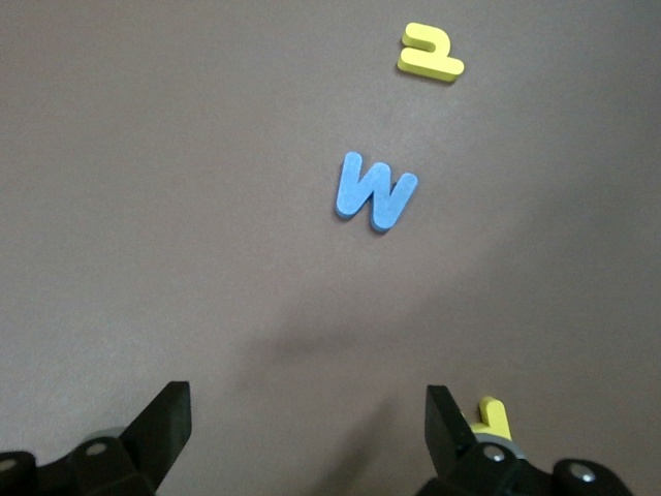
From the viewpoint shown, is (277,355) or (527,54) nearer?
(277,355)

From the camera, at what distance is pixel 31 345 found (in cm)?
18.5

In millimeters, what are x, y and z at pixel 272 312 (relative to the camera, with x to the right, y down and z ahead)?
(-30, 29, 194)

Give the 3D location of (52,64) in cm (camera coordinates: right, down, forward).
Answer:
(-14.1, -9.4, 19.8)

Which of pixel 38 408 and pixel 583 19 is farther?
pixel 583 19

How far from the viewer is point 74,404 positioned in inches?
7.22

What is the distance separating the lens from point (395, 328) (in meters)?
0.20

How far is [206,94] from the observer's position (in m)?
0.20

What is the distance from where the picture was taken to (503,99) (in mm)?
213

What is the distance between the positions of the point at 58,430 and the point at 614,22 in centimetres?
35.4

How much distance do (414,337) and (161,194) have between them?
0.469ft

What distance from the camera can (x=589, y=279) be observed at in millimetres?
206

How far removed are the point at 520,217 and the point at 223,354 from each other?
0.17 meters

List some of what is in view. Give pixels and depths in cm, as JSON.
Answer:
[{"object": "yellow letter", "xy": [495, 416], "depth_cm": 18.9}]

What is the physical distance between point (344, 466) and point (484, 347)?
0.09 metres

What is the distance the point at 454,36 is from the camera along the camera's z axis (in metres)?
0.21

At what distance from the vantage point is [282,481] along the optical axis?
0.612 feet
